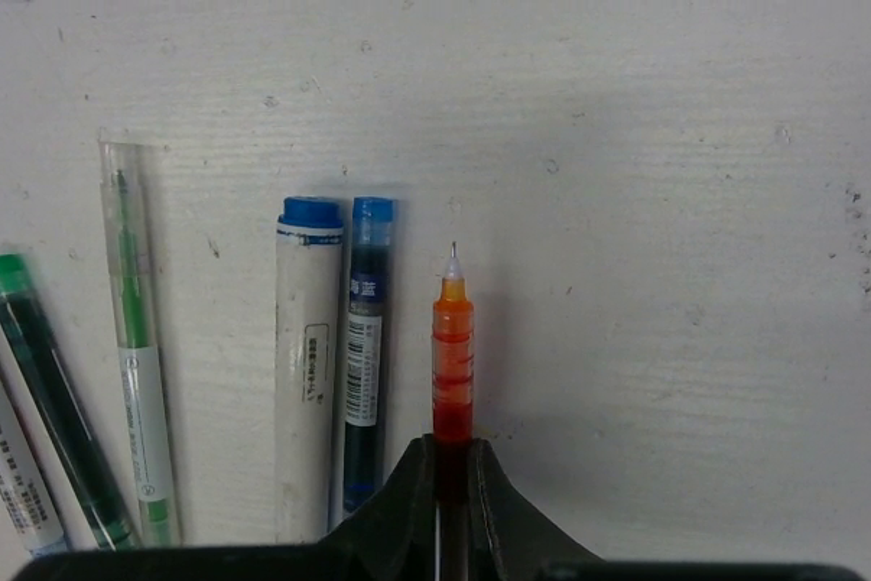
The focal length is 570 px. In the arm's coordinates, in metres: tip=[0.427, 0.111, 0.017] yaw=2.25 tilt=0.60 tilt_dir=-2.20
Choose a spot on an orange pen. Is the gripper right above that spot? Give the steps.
Orange pen: at (452, 311)
Spot straight below the gripper: (451, 424)
Gap right in the image ~ 0.003 m
Gap up in the image ~ 0.034 m
Image right, in the arm's axes = (cos(yaw), sin(yaw)) = (cos(2.25), sin(2.25)) = (-0.628, 0.778)
Image up, in the arm's axes = (-sin(yaw), cos(yaw)) = (-0.778, -0.628)
Move = gap right * image right + gap up * image up = 0.003 * (-0.628, 0.778) + 0.034 * (-0.778, -0.628) = (-0.028, -0.019) m
New position = tip + move = (0.427, 0.111) + (-0.028, -0.019) = (0.399, 0.092) m
Length of the move = sqrt((-0.028)**2 + (-0.019)**2) = 0.034 m
Lined up (within 0.02 m)? 0.034 >= 0.02, so no
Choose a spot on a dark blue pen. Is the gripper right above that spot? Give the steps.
Dark blue pen: at (373, 213)
Spot straight below the gripper: (451, 424)
Gap right in the image ~ -0.018 m
Gap up in the image ~ 0.054 m
Image right, in the arm's axes = (cos(yaw), sin(yaw)) = (cos(2.25), sin(2.25)) = (-0.628, 0.778)
Image up, in the arm's axes = (-sin(yaw), cos(yaw)) = (-0.778, -0.628)
Move = gap right * image right + gap up * image up = -0.018 * (-0.628, 0.778) + 0.054 * (-0.778, -0.628) = (-0.031, -0.048) m
New position = tip + move = (0.427, 0.111) + (-0.031, -0.048) = (0.396, 0.063) m
Length of the move = sqrt((-0.031)**2 + (-0.048)**2) = 0.057 m
Lined up (within 0.02 m)? 0.057 >= 0.02, so no
